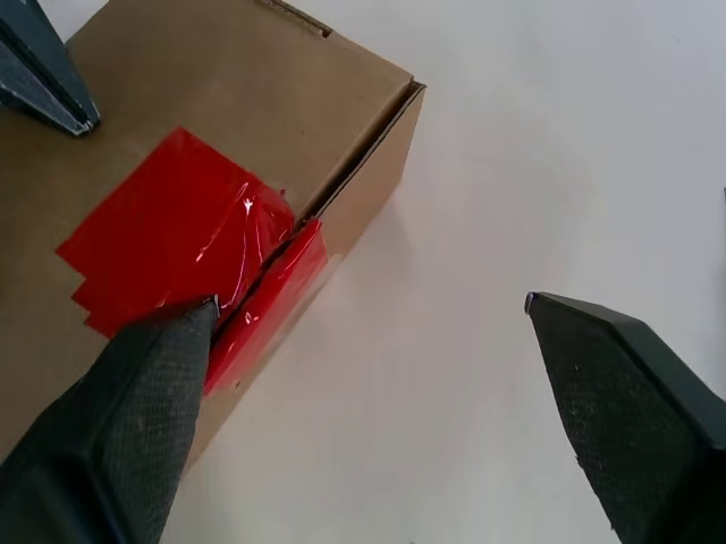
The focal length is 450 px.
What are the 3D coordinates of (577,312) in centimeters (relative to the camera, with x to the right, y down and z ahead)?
(4.1, 0.8, 8.2)

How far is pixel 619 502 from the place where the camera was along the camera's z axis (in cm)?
6.9

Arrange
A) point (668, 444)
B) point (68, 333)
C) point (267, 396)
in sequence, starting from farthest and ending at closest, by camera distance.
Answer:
point (267, 396) > point (68, 333) > point (668, 444)

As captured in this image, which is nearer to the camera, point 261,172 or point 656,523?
point 656,523

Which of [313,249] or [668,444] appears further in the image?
[313,249]

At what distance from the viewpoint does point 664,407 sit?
0.06 meters

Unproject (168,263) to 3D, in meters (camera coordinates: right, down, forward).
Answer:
(-0.042, -0.002, 0.102)

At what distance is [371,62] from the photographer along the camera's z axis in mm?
122

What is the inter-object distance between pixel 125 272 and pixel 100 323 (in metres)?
0.01

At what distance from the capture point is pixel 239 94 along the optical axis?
119mm

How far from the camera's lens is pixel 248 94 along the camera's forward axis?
11.9 cm

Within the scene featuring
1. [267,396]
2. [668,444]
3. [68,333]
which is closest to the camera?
[668,444]

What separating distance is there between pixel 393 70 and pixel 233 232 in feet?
0.20

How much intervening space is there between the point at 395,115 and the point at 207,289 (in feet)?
0.22

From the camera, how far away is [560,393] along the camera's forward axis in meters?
0.09

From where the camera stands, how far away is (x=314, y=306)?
0.535ft

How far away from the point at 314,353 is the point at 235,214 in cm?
6.8

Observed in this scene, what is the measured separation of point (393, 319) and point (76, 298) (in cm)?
9.7

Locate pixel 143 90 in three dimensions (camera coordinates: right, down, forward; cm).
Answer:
(-5.5, -4.7, 11.6)

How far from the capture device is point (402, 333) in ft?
0.52

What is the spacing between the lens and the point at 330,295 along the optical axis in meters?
0.16

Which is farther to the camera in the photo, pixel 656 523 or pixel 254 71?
pixel 254 71
